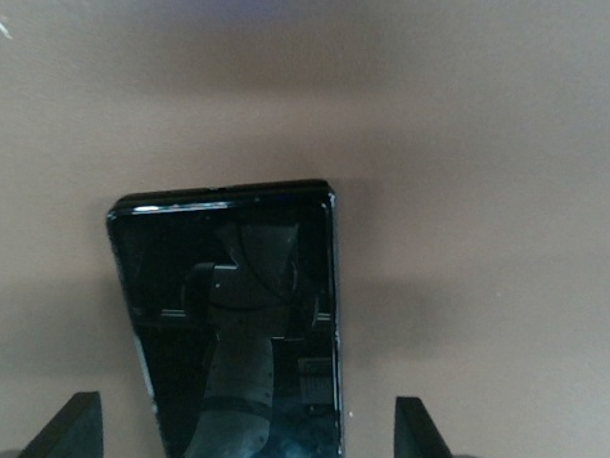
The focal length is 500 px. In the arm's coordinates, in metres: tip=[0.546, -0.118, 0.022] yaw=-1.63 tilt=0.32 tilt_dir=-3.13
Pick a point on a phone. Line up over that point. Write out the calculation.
Phone: at (238, 340)
Going straight down, the gripper lands at: (254, 378)
Offset right in the image: about -0.004 m
Offset up in the image: about 0.016 m
Image right, in the arm's axes = (cos(yaw), sin(yaw)) = (cos(-1.63), sin(-1.63)) = (-0.059, -0.998)
Image up, in the arm's axes = (-sin(yaw), cos(yaw)) = (0.998, -0.059)
Move = offset right * image right + offset up * image up = -0.004 * (-0.059, -0.998) + 0.016 * (0.998, -0.059) = (0.016, 0.003) m
New position = tip + move = (0.546, -0.118) + (0.016, 0.003) = (0.562, -0.115) m
Distance to move = sqrt(0.016^2 + 0.003^2) = 0.016 m
Lined up before moving (within 0.02 m)? 0.016 < 0.02, so yes
